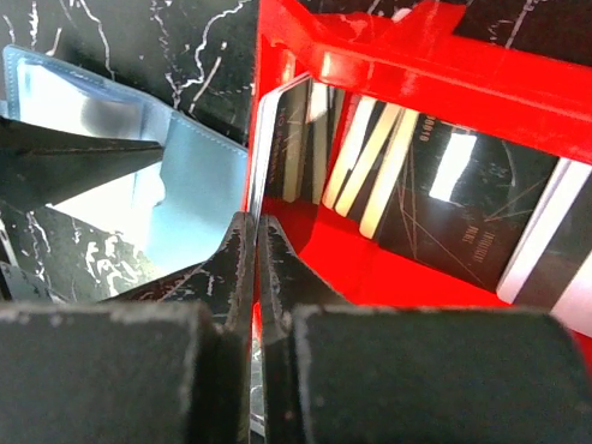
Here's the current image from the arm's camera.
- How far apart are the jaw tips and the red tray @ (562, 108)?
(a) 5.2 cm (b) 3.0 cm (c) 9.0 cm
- c
